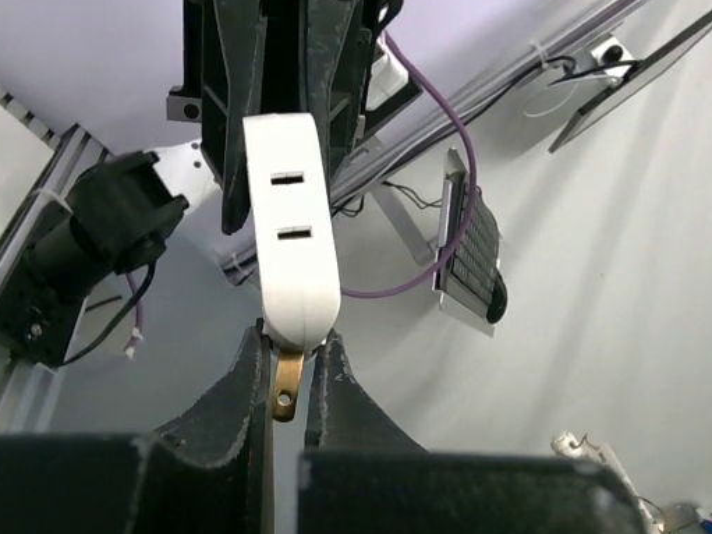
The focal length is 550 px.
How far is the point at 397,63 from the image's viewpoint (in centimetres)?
47.7

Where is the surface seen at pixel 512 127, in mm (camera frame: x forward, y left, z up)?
(916, -256, 229)

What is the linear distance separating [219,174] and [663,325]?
53.57 inches

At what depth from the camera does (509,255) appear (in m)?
1.089

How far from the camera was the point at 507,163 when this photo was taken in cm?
95.7

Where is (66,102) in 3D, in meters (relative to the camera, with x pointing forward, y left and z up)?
(0.675, 0.370, 0.210)

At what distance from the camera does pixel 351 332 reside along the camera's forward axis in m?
1.137

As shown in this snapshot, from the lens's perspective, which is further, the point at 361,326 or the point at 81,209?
the point at 361,326

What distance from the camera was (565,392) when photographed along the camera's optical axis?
4.557ft

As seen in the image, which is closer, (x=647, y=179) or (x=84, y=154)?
(x=84, y=154)

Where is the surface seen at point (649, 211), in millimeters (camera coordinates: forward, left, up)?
(1083, -567, 107)

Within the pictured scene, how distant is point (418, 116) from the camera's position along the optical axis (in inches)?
30.61

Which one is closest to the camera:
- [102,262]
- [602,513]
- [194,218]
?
[602,513]

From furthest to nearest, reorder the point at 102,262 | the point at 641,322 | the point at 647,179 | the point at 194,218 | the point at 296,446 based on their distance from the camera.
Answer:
the point at 641,322 → the point at 647,179 → the point at 194,218 → the point at 102,262 → the point at 296,446

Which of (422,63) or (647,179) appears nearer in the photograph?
(422,63)

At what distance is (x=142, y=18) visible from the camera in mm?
634

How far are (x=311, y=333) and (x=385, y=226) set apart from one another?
0.852 m

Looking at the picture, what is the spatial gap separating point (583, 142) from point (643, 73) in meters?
0.383

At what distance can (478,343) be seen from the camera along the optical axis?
4.037 ft

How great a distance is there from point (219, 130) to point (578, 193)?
95.8 centimetres

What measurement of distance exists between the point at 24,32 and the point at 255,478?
2.439 feet

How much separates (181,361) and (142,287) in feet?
0.488

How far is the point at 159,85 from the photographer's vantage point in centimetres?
68.4
